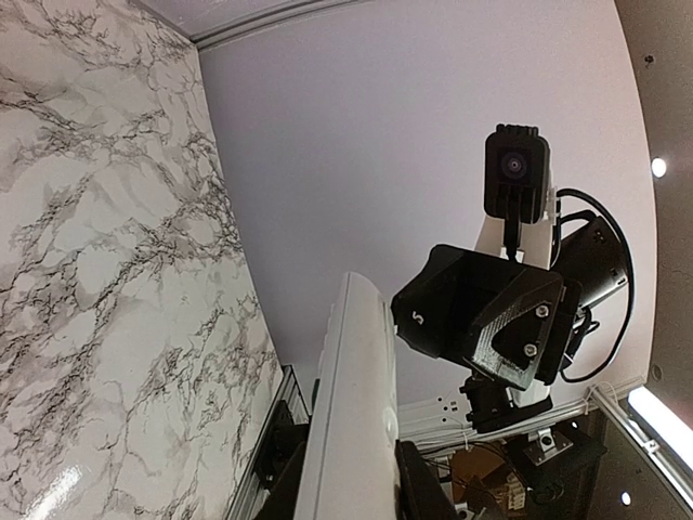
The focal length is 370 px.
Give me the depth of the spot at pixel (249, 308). 65.0 cm
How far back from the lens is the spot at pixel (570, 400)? 77.0 cm
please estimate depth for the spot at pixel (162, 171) 43.5 cm
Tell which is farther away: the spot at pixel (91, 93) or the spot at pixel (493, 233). The spot at pixel (91, 93)
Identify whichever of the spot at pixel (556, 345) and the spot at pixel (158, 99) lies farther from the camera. The spot at pixel (158, 99)
